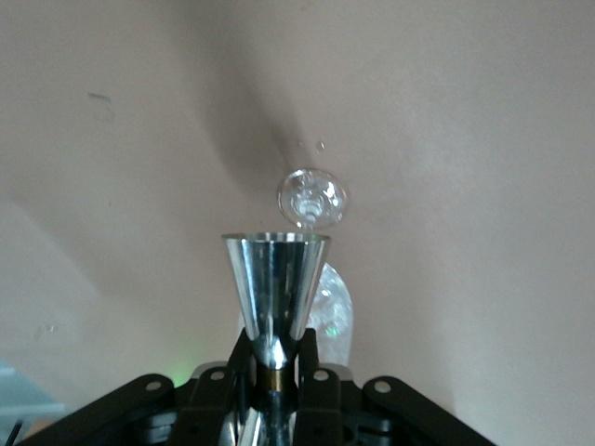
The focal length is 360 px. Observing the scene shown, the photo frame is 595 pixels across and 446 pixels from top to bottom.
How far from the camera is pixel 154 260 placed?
0.436 meters

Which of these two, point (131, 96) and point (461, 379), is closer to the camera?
point (131, 96)

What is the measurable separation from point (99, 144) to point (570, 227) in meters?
0.462

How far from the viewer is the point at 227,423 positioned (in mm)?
94

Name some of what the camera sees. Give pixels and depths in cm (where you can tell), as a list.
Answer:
- jigger [275,280]: 11.8 cm
- glass [337,308]

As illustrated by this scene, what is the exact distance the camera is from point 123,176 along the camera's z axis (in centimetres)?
36.3

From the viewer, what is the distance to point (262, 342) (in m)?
0.130

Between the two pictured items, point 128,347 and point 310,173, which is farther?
point 128,347

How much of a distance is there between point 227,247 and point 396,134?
0.228 m

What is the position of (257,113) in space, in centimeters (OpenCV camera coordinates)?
(-3.6, -9.7, 30.9)

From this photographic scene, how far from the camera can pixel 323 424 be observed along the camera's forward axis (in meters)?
0.088

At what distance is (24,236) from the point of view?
1.414 ft

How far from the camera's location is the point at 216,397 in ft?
0.340

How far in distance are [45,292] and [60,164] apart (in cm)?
23.2

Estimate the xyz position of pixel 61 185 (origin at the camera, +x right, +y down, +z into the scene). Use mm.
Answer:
(-253, -44, 378)

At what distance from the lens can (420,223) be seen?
362 mm

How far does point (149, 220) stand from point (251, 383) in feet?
1.011

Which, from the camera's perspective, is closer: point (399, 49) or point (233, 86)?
point (399, 49)
